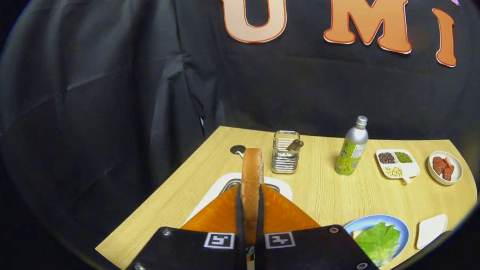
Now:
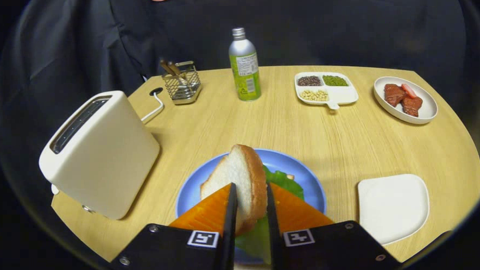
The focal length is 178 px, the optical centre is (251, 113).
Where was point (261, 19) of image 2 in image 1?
[348, 89]
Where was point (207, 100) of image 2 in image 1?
[307, 171]
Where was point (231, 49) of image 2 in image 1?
[349, 134]
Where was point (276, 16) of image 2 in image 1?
[361, 88]
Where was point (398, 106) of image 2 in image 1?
[441, 174]
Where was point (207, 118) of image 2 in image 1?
[316, 191]
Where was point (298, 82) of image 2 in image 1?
[379, 159]
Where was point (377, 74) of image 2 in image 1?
[427, 147]
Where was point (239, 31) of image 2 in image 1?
[362, 121]
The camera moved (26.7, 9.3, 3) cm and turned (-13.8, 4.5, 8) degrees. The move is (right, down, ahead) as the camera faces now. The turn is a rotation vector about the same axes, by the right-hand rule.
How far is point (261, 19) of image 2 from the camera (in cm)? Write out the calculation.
In image 1: (348, 89)
Lens distortion: too large to triangulate
Depth by eye ~ 57.4 cm
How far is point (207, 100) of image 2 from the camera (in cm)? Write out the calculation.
In image 1: (307, 171)
Lens distortion: too large to triangulate
Depth by eye ~ 49.5 cm
